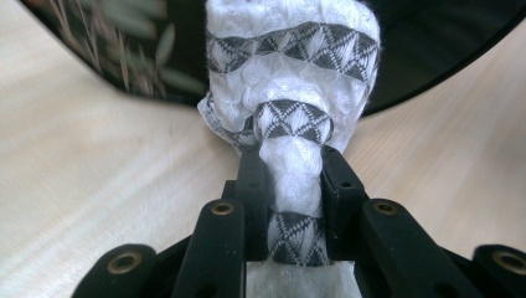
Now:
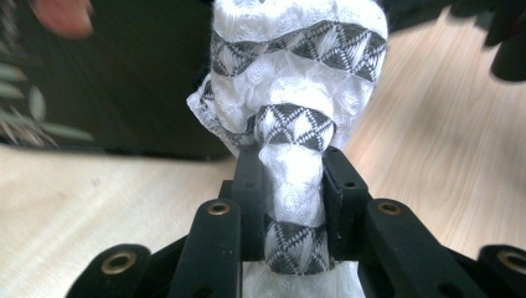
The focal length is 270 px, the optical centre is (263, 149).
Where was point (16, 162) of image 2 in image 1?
[98, 99]
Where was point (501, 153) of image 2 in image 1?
out of view
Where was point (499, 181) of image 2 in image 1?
out of view
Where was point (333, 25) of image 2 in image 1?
moved
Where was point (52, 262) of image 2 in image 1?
[130, 205]
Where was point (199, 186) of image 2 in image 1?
hidden
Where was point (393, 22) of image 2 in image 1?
moved
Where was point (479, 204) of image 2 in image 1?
out of view
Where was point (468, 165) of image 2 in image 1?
out of view
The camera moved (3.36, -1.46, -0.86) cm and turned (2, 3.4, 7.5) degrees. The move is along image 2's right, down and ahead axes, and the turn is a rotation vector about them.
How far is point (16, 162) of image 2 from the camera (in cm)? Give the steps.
Same point in image 1: (98, 99)
Lens distortion: small
Without the rotation = (98, 99) rotated by (-2, -3.4, -7.5) degrees = (71, 131)
Parallax in x = 71 - 16 = 55 px
Pixels from centre = 71 - 263 = -192 px
Depth = (focal length * move right - pixels from centre * move ahead) / parallax = (270 * 3.36 - (-192) * (-0.86)) / 55 = (907.2 - 165.12) / 55 = 742.08 / 55 = 13.5 cm
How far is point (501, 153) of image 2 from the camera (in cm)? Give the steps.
Same point in image 1: out of view, so can't triangulate
Depth ≈ 21.6 cm
